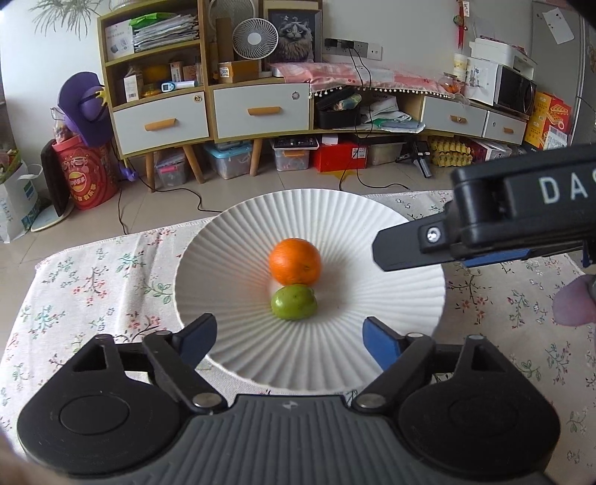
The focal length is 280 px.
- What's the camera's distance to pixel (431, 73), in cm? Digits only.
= 114.7
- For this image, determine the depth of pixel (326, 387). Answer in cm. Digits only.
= 13.8
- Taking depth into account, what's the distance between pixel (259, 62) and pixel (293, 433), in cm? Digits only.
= 117.9
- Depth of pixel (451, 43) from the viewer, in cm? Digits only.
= 102.7
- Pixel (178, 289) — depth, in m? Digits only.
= 0.195
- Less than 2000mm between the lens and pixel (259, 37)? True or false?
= true
